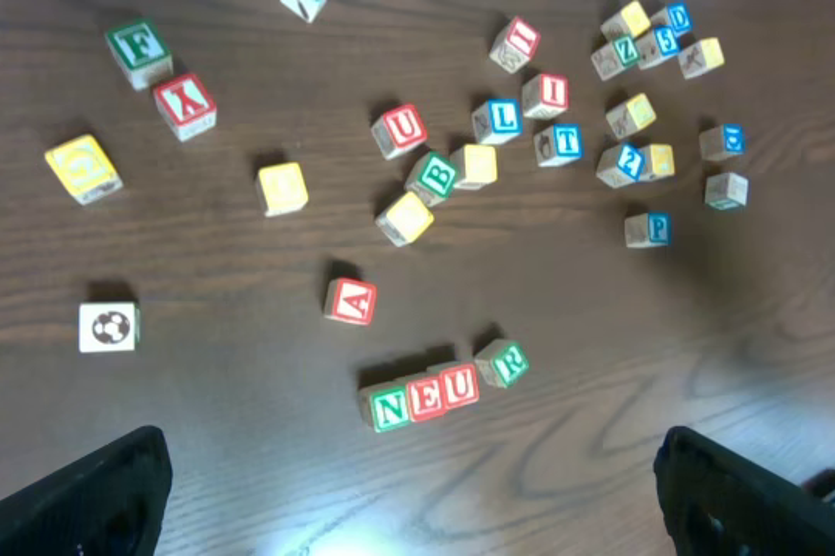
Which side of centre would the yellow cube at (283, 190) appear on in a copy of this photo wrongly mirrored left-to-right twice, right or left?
left
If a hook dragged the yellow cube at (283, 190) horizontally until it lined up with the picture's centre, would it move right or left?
right
